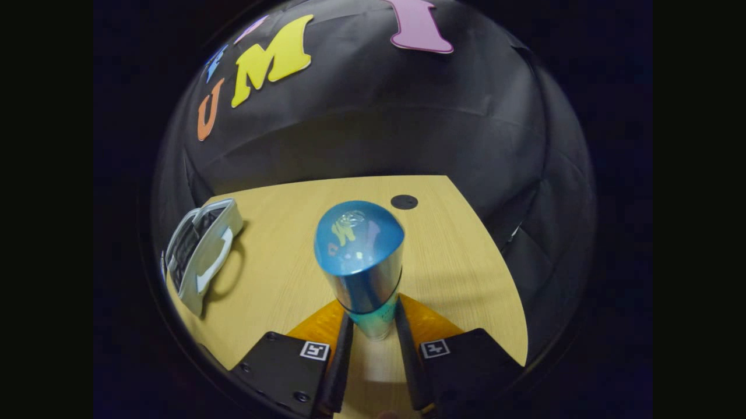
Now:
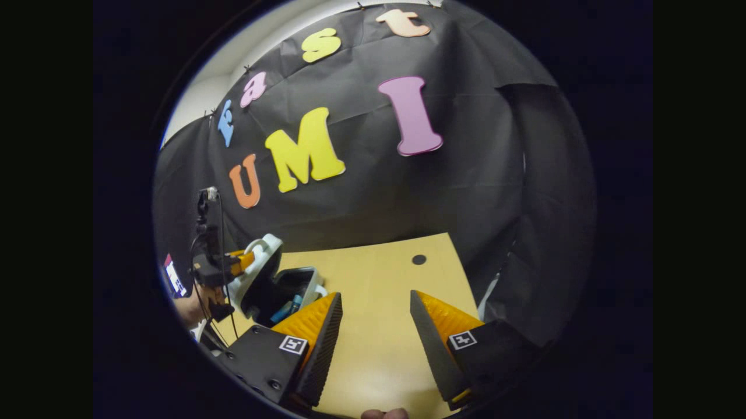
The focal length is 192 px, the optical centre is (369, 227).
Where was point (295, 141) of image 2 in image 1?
[264, 48]
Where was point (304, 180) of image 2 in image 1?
[258, 85]
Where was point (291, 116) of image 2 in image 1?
[272, 30]
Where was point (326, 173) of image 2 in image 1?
[285, 71]
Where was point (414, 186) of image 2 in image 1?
[399, 94]
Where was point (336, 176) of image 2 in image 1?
[297, 72]
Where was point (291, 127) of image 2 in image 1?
[267, 38]
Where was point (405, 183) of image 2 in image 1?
[387, 89]
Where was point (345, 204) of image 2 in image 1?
[300, 112]
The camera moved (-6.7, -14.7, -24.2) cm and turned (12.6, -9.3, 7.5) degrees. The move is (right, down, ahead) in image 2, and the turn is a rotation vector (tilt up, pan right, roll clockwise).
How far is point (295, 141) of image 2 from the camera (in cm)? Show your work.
Same point in image 1: (264, 48)
Lens distortion: too large to triangulate
Depth by eye ≈ 69.3 cm
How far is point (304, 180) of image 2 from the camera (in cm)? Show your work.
Same point in image 1: (258, 85)
Lens distortion: too large to triangulate
Depth by eye ≈ 77.4 cm
